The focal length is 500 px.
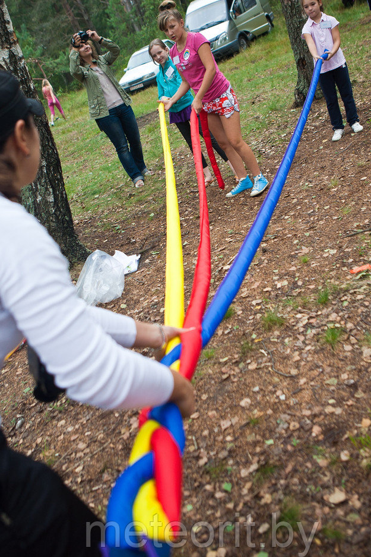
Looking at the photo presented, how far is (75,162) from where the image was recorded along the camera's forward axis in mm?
12003

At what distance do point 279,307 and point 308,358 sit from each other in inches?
25.7

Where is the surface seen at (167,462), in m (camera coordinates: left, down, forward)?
(0.05, 0.51, 1.43)

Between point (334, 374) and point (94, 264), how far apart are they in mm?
2691

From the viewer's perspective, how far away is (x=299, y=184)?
560cm

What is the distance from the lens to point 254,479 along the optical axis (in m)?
2.47

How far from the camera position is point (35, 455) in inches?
129

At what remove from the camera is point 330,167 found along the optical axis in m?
5.68

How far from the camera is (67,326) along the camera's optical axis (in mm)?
1143

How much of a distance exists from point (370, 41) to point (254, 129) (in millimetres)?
5041

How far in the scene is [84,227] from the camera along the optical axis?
6.70 m

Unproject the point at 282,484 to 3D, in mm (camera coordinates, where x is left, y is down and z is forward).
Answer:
(-454, 959, 2379)

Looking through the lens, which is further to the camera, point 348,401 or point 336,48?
point 336,48

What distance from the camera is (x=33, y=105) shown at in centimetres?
152

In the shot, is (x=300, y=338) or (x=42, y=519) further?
(x=300, y=338)

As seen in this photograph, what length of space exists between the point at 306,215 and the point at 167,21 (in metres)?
2.35

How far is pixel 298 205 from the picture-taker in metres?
5.16

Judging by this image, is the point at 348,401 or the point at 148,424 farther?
the point at 348,401

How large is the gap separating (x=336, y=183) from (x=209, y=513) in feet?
12.6

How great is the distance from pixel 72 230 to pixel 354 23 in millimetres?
12293

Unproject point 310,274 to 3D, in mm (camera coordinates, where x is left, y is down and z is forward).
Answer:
(-989, -32, 3901)

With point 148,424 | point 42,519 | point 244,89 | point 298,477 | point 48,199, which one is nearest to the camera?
point 42,519

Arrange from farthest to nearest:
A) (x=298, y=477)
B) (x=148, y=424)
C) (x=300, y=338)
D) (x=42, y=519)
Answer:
(x=300, y=338), (x=298, y=477), (x=148, y=424), (x=42, y=519)
